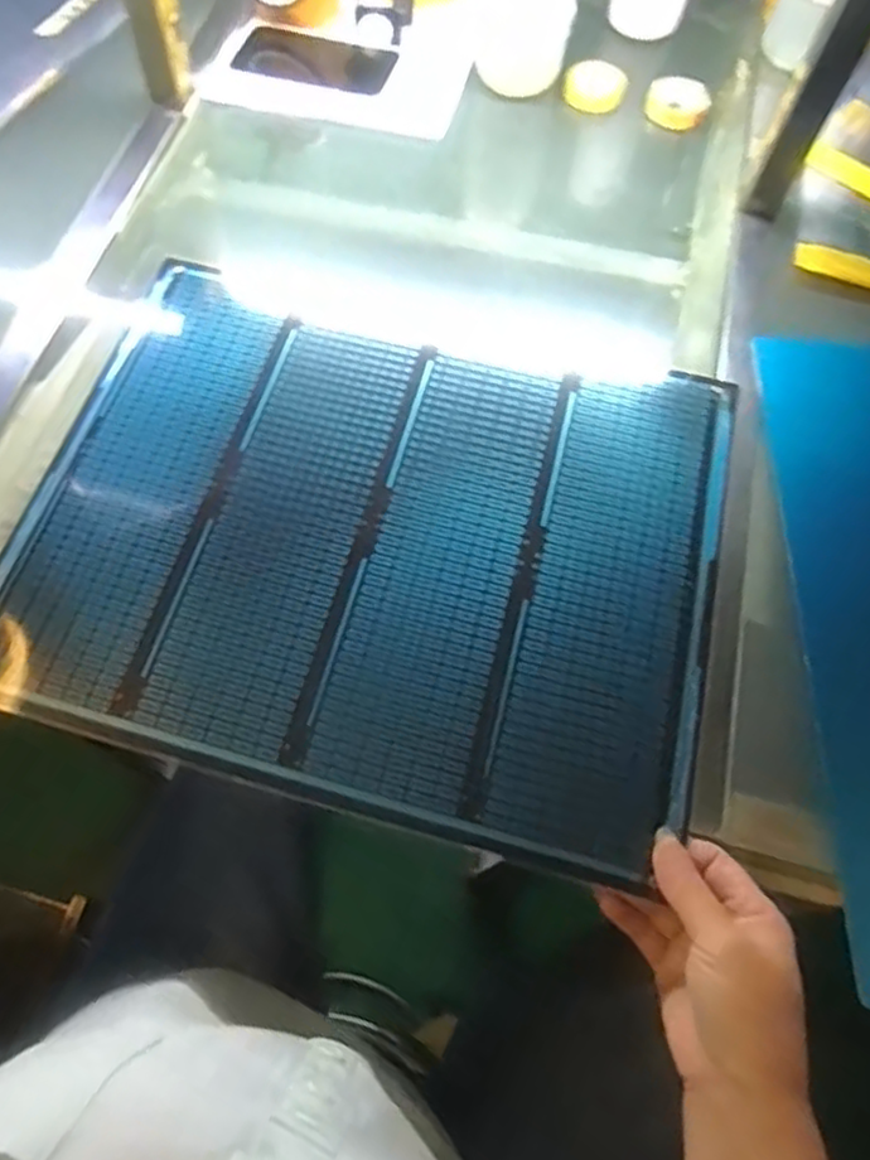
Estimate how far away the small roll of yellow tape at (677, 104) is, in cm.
66.4
